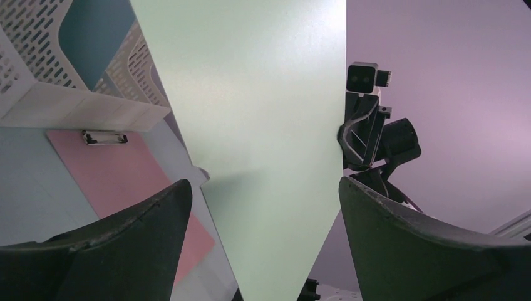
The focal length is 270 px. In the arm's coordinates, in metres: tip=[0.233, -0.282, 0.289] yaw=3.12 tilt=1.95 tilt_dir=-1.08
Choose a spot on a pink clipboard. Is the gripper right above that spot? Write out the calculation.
Pink clipboard: pixel (116, 172)
Going straight down, the gripper lands at: (221, 216)
Gap right in the picture ~ -0.089 m
Gap up in the picture ~ 0.318 m
Picture right, in the arm's axes = (cos(yaw), sin(yaw)) = (cos(3.12), sin(3.12)) = (-1.000, 0.022)
Picture up, in the arm's axes = (-sin(yaw), cos(yaw)) = (-0.022, -1.000)
Move = gap right * picture right + gap up * picture up = -0.089 * (-1.000, 0.022) + 0.318 * (-0.022, -1.000) = (0.082, -0.320) m
Target = tip + move = (0.233, -0.282) + (0.082, -0.320) = (0.315, -0.602) m
Length of the move = sqrt(0.082**2 + (-0.320)**2) = 0.330 m
Lined up (within 0.02 m)? 0.330 >= 0.02, so no
